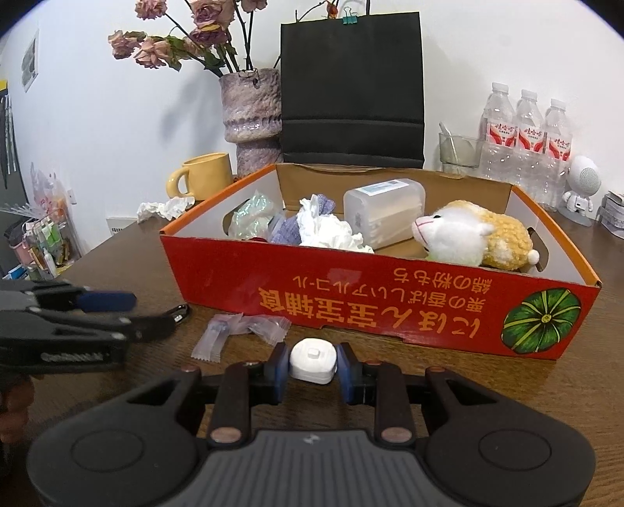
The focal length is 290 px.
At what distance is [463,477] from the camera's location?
0.04 meters

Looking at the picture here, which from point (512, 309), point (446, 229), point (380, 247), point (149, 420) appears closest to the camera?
point (149, 420)

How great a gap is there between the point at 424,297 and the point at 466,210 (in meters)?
0.12

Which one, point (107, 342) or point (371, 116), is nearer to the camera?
point (107, 342)

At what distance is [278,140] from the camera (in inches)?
21.28

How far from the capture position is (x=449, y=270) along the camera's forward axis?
0.15m

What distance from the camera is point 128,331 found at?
0.14 meters

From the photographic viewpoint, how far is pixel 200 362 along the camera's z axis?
0.19 m

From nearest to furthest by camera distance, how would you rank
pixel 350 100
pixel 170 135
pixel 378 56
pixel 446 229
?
1. pixel 446 229
2. pixel 378 56
3. pixel 350 100
4. pixel 170 135

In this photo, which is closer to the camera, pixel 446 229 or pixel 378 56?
pixel 446 229

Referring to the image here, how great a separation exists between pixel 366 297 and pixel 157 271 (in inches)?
9.76

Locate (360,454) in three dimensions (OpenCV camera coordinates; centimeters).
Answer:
(0.9, 3.5, 5.0)

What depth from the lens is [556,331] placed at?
0.14 meters

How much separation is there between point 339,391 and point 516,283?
124 millimetres

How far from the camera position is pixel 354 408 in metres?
0.16

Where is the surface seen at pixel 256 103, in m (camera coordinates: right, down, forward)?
(-0.107, -0.336, 0.465)

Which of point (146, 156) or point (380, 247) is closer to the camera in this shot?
point (380, 247)

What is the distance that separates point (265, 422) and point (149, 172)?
0.95 metres

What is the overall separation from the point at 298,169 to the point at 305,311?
0.799 ft

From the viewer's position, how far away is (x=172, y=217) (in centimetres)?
43.6

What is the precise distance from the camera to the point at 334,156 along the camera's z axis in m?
0.48

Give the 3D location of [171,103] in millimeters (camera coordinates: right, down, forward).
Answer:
(-406, -507, 637)

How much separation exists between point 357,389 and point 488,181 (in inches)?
13.09
